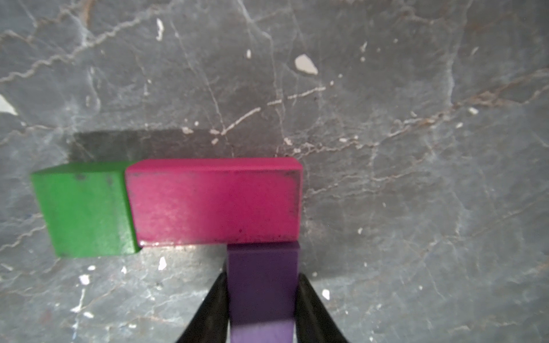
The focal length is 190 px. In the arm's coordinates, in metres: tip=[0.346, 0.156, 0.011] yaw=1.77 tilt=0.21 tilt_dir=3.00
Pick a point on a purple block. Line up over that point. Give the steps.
Purple block: at (262, 265)
Going straight down, the gripper lands at: (265, 281)
Offset right in the picture ≈ -0.002 m
Offset up in the picture ≈ 0.020 m
Picture right, in the arm's axes = (cos(yaw), sin(yaw)) = (cos(1.77), sin(1.77)) = (-0.198, 0.980)
Picture up, in the arm's axes = (-sin(yaw), cos(yaw)) = (-0.980, -0.198)
Move = offset right × picture right + offset up × picture up = -0.002 × (-0.198, 0.980) + 0.020 × (-0.980, -0.198) = (-0.019, -0.006) m
Goal = tip + move = (0.346, 0.156) + (-0.019, -0.006) = (0.327, 0.150) m
Length of the move = √((-0.019)² + (-0.006)²) = 0.01992 m
Already lined up (within 0.02 m)? 0.01992 < 0.02, so yes
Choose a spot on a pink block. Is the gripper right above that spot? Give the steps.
Pink block: at (231, 200)
Going straight down, the gripper lands at: (265, 281)
Offset right in the picture ≈ -0.013 m
Offset up in the picture ≈ 0.047 m
Picture right, in the arm's axes = (cos(yaw), sin(yaw)) = (cos(1.77), sin(1.77)) = (-0.198, 0.980)
Picture up, in the arm's axes = (-sin(yaw), cos(yaw)) = (-0.980, -0.198)
Move = offset right × picture right + offset up × picture up = -0.013 × (-0.198, 0.980) + 0.047 × (-0.980, -0.198) = (-0.043, -0.022) m
Goal = tip + move = (0.346, 0.156) + (-0.043, -0.022) = (0.303, 0.134) m
Length of the move = √((-0.043)² + (-0.022)²) = 0.048 m
Lined up (within 0.02 m)? 0.048 ≥ 0.02, so no
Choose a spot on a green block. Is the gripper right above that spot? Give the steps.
Green block: at (81, 191)
Going straight down, the gripper lands at: (265, 281)
Offset right in the picture ≈ -0.062 m
Offset up in the picture ≈ 0.050 m
Picture right, in the arm's axes = (cos(yaw), sin(yaw)) = (cos(1.77), sin(1.77)) = (-0.198, 0.980)
Picture up, in the arm's axes = (-sin(yaw), cos(yaw)) = (-0.980, -0.198)
Move = offset right × picture right + offset up × picture up = -0.062 × (-0.198, 0.980) + 0.050 × (-0.980, -0.198) = (-0.037, -0.071) m
Goal = tip + move = (0.346, 0.156) + (-0.037, -0.071) = (0.309, 0.085) m
Length of the move = √((-0.037)² + (-0.071)²) = 0.080 m
Lined up (within 0.02 m)? 0.080 ≥ 0.02, so no
